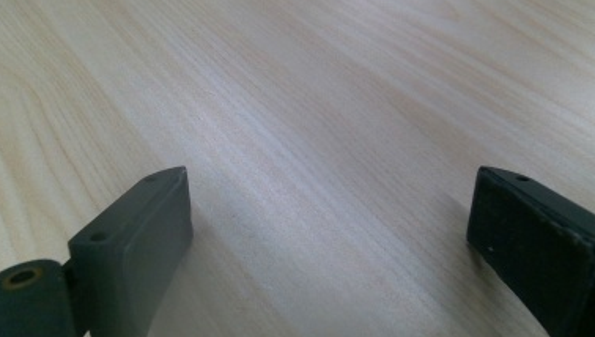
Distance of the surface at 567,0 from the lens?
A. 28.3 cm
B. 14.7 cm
B
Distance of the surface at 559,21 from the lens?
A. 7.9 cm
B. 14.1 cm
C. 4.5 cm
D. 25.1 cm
B
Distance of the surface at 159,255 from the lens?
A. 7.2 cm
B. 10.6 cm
A
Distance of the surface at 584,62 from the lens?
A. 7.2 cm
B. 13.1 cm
B
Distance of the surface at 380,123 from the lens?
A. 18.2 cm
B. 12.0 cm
B
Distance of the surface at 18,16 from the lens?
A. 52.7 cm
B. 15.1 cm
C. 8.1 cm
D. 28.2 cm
B
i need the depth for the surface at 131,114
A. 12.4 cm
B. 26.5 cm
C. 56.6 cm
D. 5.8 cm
A
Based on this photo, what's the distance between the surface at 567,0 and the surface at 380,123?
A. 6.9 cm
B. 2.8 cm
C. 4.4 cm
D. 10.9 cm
D
